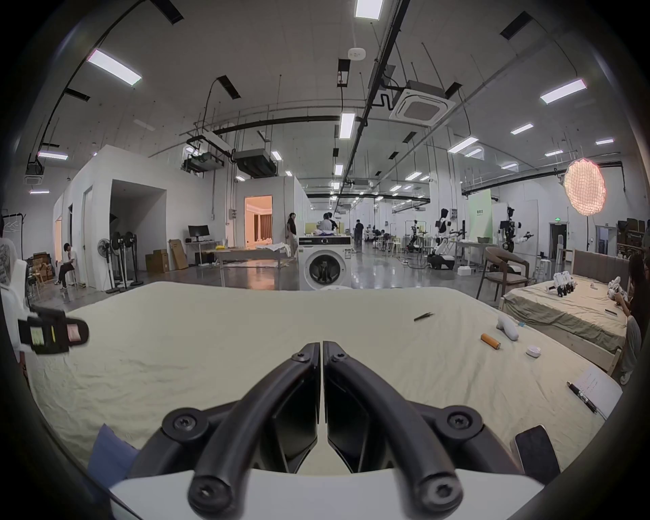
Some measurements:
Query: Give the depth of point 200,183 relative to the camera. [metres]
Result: Somewhere near 5.594 metres.
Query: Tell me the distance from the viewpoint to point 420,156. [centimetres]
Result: Its depth is about 696.4 centimetres.
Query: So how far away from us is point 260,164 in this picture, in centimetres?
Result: The camera is 558.3 centimetres from point 260,164.
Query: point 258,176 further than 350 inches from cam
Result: No
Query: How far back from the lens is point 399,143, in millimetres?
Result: 7514 millimetres.
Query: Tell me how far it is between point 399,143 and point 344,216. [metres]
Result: Straight line: 4.549 metres.
